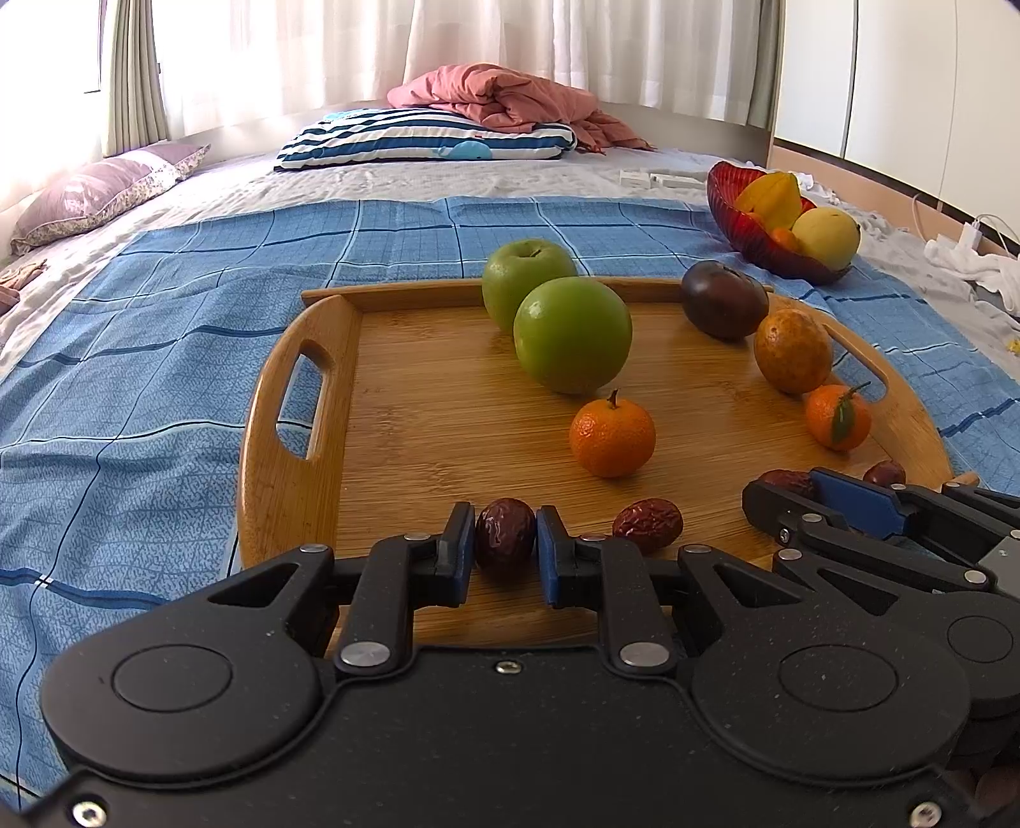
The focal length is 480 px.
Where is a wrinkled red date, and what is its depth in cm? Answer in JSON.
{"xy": [505, 539], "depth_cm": 14.6}
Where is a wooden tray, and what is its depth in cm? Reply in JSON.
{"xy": [306, 485], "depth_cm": 17.3}
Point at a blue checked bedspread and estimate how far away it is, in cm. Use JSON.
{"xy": [160, 357], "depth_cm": 27.3}
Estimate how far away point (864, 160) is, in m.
0.99
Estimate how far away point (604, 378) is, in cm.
23.3
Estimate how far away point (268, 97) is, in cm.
119.8
